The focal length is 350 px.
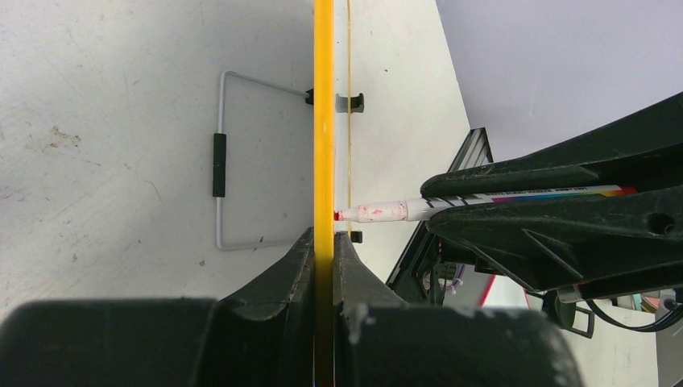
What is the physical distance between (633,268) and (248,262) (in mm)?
269

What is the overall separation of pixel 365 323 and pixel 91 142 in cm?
25.5

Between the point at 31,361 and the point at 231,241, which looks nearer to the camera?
the point at 31,361

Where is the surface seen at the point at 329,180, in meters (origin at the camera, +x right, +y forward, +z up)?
(-0.003, 0.111, 0.006)

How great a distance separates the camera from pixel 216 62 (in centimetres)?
28.8

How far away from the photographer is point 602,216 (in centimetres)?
12.8

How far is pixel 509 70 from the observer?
65.0 cm

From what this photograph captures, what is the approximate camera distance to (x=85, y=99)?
22.0cm

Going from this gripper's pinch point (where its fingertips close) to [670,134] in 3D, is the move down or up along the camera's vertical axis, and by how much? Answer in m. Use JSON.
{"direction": "up", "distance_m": 0.041}

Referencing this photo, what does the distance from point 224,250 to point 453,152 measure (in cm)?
49.8

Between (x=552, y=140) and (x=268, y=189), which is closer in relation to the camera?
(x=268, y=189)

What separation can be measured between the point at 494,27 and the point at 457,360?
71.6 cm

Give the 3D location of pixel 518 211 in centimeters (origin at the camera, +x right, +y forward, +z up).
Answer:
(7.0, 13.6, -0.5)

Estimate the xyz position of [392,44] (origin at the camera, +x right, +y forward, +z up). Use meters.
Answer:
(0.075, 0.492, 0.217)

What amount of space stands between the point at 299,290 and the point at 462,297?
65.3 centimetres

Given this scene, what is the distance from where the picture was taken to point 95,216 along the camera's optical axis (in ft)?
0.737

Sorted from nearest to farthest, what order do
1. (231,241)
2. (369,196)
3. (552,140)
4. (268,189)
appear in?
(231,241) < (268,189) < (369,196) < (552,140)

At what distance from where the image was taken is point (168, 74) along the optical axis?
0.259 metres

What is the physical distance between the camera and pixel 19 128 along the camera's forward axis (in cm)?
19.6

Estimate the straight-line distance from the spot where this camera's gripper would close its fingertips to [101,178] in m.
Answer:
0.173

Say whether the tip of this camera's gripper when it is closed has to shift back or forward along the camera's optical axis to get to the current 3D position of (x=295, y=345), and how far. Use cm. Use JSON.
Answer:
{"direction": "back", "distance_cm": 7.8}

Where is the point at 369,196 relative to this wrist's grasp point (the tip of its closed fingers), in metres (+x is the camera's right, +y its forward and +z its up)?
(0.044, 0.305, 0.019)

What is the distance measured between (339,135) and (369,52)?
0.427 ft

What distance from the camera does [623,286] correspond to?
155mm

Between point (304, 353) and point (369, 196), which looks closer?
point (304, 353)

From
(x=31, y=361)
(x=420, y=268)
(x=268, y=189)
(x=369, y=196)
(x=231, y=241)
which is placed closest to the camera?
(x=31, y=361)

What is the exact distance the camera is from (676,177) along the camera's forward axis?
13.8cm
